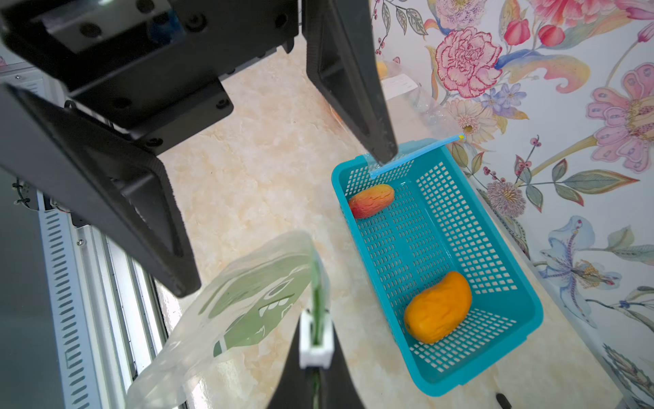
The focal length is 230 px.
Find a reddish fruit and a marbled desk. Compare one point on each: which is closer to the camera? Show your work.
Reddish fruit: at (371, 200), depth ≈ 46.2 cm
Marbled desk: at (265, 159), depth ≈ 52.3 cm
Comparison: 46.2 < 52.3
Closer: reddish fruit
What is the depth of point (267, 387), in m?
0.371
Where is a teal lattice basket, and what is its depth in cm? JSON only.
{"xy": [530, 311], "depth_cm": 38.4}
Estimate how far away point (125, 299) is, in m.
0.386
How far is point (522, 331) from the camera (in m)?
0.362
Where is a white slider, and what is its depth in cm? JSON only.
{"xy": [316, 340], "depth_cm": 7.6}
